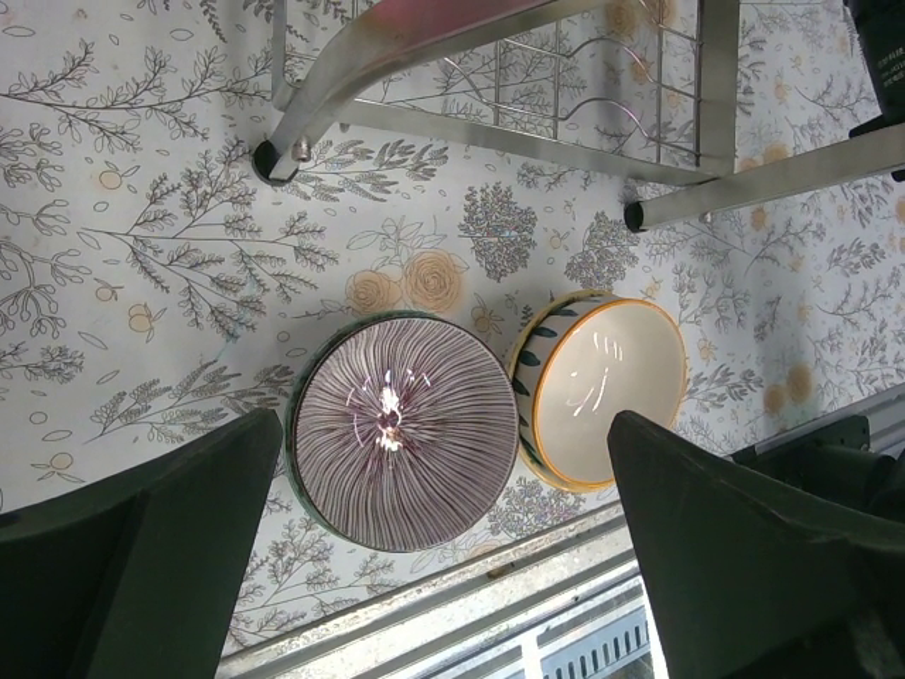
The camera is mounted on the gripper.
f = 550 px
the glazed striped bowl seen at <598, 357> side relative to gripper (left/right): Right.
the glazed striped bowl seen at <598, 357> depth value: 344 millimetres.
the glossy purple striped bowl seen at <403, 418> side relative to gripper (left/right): Left.
